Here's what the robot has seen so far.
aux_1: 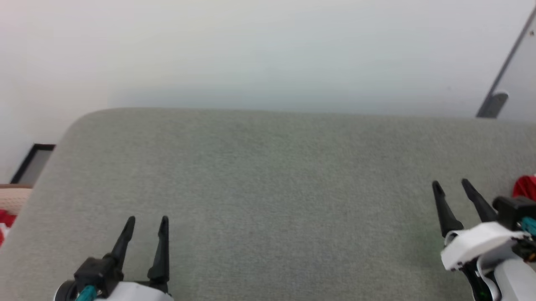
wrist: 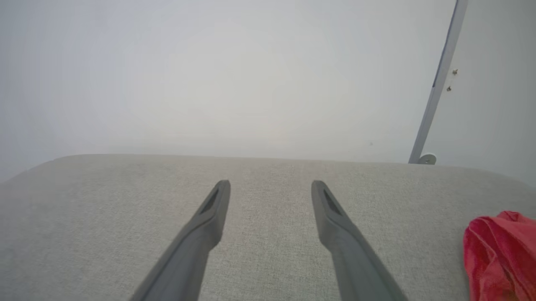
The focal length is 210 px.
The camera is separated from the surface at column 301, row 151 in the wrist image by 0.593 meters.
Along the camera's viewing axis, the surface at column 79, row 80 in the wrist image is 0.582 meters out.
